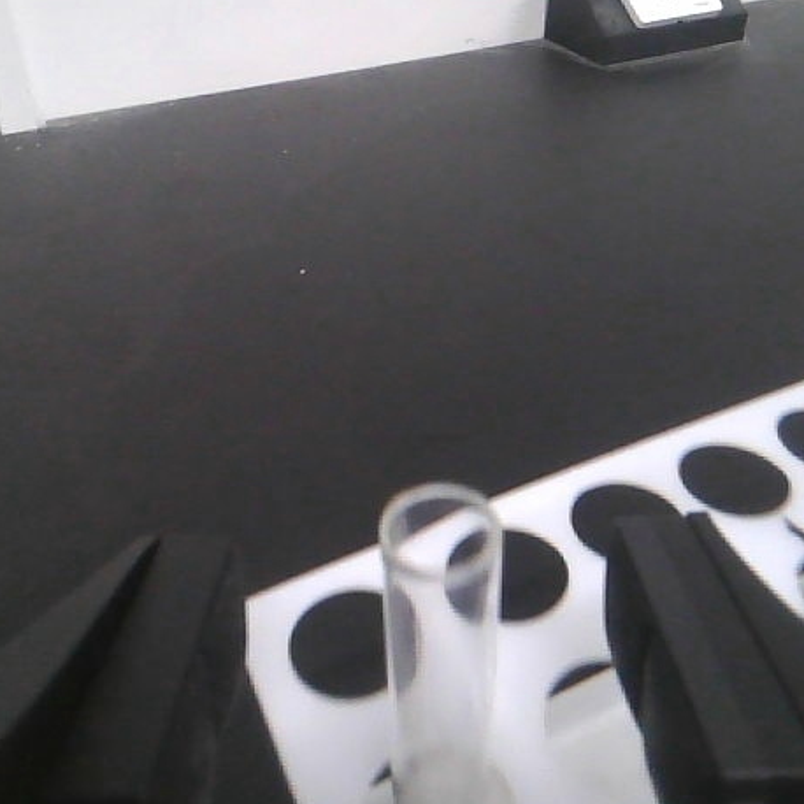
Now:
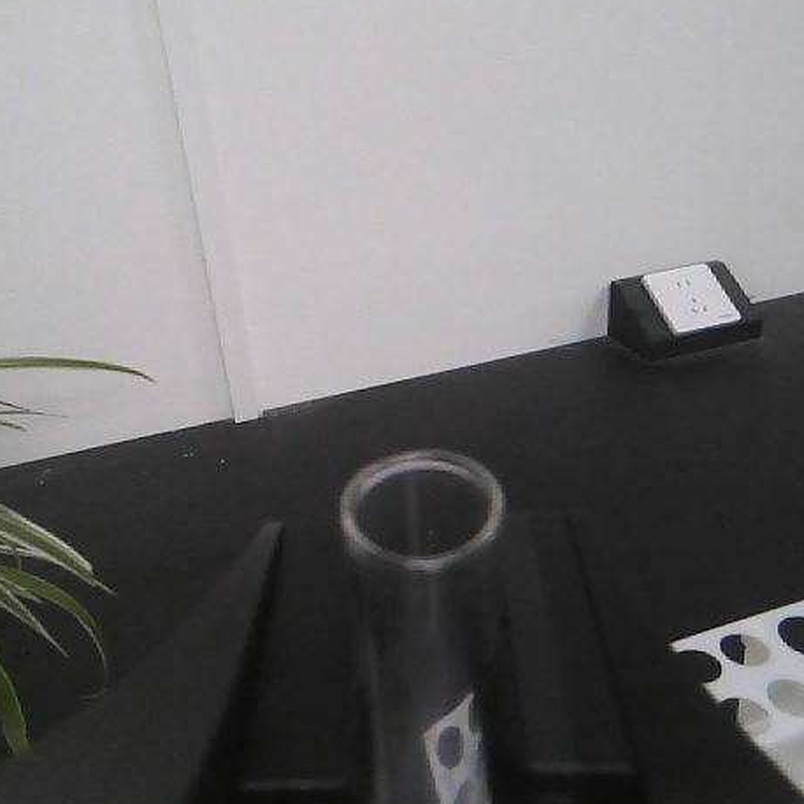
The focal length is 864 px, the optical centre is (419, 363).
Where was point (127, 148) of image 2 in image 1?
out of view
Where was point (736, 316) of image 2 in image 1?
[716, 6]
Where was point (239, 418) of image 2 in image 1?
[7, 128]
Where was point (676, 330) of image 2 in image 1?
[640, 20]
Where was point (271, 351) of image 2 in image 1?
[50, 24]
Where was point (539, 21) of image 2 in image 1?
out of view
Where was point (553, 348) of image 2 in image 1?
[472, 52]
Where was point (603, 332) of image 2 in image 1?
[538, 33]
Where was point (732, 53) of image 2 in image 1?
out of view
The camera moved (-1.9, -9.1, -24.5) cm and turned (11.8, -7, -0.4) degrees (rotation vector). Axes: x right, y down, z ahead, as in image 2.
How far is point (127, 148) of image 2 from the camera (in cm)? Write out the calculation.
Match in image 1: out of view, so can't triangulate
Estimated depth: about 77.2 cm
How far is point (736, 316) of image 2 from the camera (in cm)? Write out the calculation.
Match in image 1: (716, 6)
Lens distortion: small
Corrected for the turn = (716, 6) rotated by (-11.8, 7, 0.4) degrees = (819, 191)
Parallax in y = 191 - 316 = -125 px
Pixels from centre = 191 - 363 = -172 px
Depth = (focal length * move down - pixels from centre * move ahead) / parallax = (864 * (-9.1) - (-172) * (-24.5)) / (-125) = (-7862.4 - 4214) / (-125) = -12076.4 / (-125) = 96.6 cm
